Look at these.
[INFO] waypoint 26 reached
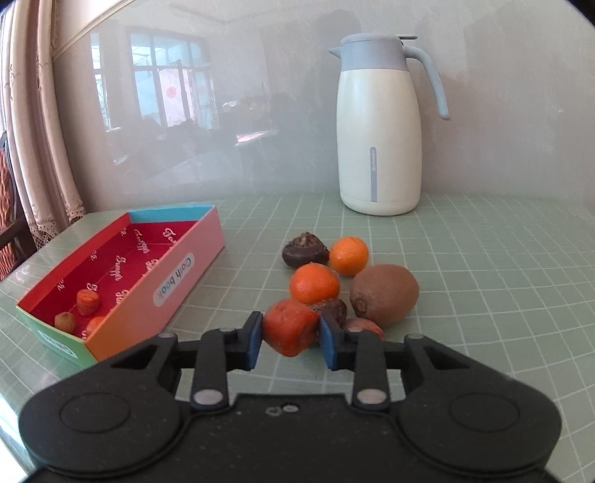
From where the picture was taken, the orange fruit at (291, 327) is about 11.9 centimetres away.
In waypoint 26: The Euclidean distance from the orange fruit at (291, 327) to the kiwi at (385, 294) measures 9.8 centimetres.
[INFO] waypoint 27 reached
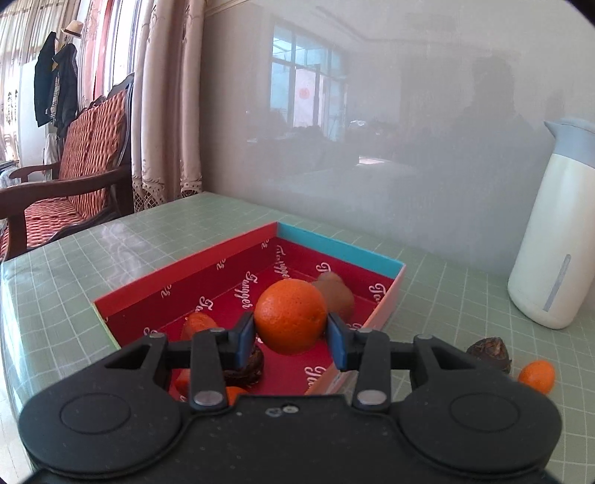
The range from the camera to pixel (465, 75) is 29.6 centimetres.
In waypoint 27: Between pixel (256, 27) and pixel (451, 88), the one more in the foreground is pixel (451, 88).
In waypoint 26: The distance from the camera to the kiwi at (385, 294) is 19.0 centimetres.
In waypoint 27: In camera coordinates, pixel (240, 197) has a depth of 65.7 centimetres.
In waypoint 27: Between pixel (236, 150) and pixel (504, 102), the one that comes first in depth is pixel (504, 102).
